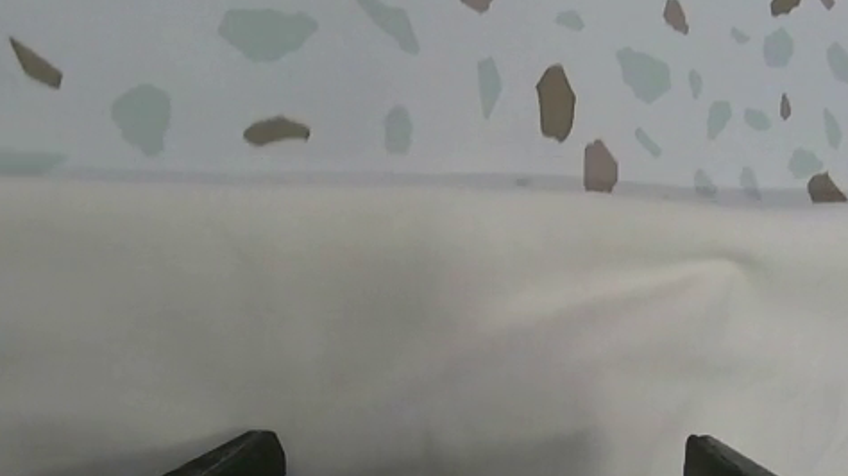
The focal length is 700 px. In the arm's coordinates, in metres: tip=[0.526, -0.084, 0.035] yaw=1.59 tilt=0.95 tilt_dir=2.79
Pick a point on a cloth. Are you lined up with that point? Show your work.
Cloth: pixel (483, 373)
Spot straight below the gripper: (434, 436)
Offset right in the picture ≈ 0.013 m
Offset up in the picture ≈ 0.016 m
Picture right, in the arm's axes = (cos(yaw), sin(yaw)) = (cos(1.59), sin(1.59)) = (-0.019, 1.000)
Picture up, in the arm's axes = (-sin(yaw), cos(yaw)) = (-1.000, -0.019)
Move = offset right × picture right + offset up × picture up = 0.013 × (-0.019, 1.000) + 0.016 × (-1.000, -0.019) = (-0.016, 0.013) m
Target = tip + move = (0.526, -0.084) + (-0.016, 0.013) = (0.510, -0.071) m
Distance to move = √((-0.016)² + 0.013²) = 0.021 m
Lined up (within 0.02 m)? 0.021 ≥ 0.02, so no
